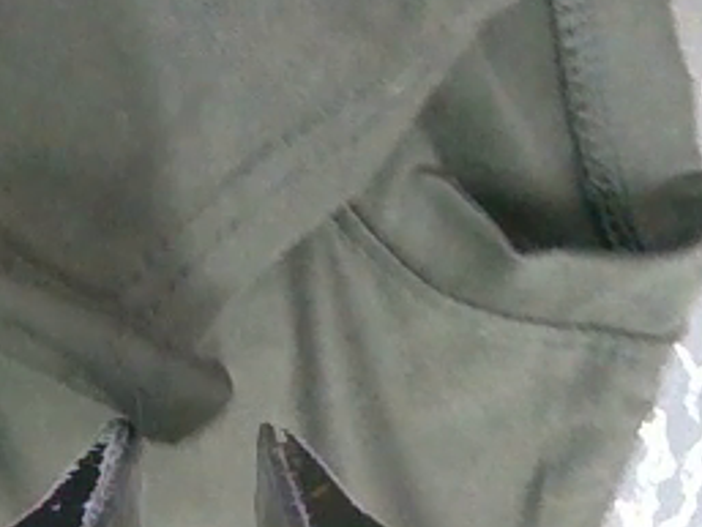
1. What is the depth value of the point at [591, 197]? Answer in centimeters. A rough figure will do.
19 cm
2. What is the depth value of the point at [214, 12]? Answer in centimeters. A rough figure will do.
14 cm
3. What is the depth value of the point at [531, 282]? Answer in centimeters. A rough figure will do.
17 cm
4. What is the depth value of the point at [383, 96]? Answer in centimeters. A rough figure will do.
15 cm
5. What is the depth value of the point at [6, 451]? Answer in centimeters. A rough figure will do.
16 cm
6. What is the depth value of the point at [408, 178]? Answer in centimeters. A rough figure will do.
17 cm
